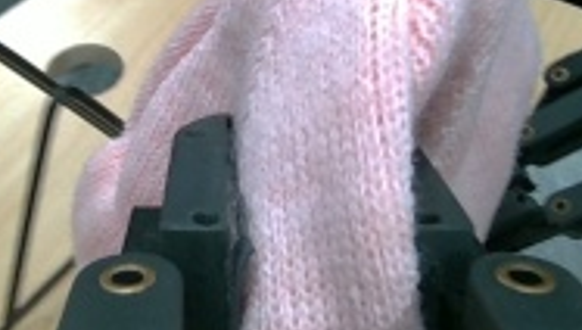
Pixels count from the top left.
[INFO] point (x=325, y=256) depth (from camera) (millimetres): 82
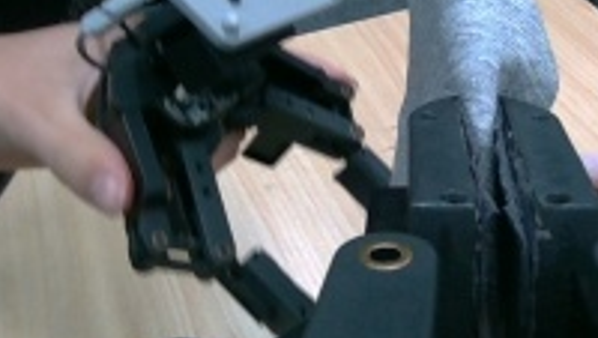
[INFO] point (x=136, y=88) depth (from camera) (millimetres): 254
